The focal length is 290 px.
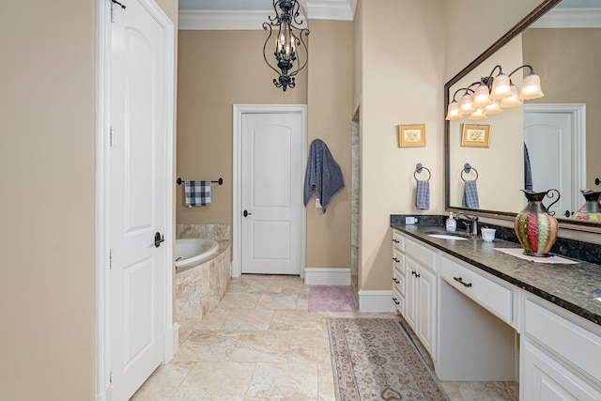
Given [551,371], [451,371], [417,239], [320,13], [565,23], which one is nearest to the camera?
[551,371]

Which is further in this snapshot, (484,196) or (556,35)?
(484,196)

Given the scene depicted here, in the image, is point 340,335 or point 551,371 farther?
point 340,335

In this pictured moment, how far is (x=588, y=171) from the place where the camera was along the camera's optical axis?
1377mm

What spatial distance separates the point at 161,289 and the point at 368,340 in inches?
61.6

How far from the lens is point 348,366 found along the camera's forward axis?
6.30ft

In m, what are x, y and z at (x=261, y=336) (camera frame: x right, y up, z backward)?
(-0.31, -1.10, -2.35)

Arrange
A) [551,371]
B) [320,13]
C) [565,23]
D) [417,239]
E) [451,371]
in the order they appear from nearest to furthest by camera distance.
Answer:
[551,371] → [565,23] → [451,371] → [417,239] → [320,13]

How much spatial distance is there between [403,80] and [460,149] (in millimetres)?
870

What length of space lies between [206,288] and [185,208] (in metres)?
1.56

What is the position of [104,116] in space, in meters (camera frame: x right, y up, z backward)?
(-0.92, 0.39, -1.37)

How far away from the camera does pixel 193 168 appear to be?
396 cm

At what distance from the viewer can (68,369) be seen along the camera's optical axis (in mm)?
1189

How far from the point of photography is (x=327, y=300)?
313 centimetres

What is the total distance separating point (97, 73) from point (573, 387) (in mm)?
2109

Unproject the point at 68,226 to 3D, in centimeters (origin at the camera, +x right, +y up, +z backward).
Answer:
(-95, -11, -119)

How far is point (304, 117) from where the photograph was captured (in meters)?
3.91

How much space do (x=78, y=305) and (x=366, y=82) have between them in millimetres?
2741

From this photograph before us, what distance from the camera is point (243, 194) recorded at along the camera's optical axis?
4023 millimetres

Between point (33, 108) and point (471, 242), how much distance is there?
2291 mm

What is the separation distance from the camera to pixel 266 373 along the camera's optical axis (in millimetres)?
1860

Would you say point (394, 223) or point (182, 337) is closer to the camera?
point (182, 337)

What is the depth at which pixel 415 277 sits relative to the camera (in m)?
2.17
